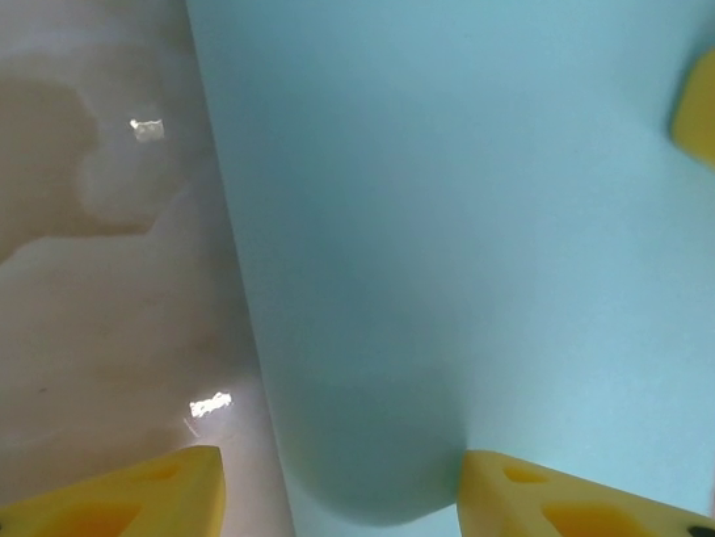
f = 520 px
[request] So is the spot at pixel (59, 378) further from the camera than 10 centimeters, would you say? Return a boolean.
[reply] false
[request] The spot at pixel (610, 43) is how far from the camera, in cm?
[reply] roughly 9.0 centimeters
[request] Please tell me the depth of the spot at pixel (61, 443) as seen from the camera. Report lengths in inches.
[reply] roughly 3.4 inches
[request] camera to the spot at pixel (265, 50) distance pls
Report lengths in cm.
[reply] roughly 7.9 centimeters
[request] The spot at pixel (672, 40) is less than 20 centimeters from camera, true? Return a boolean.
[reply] true
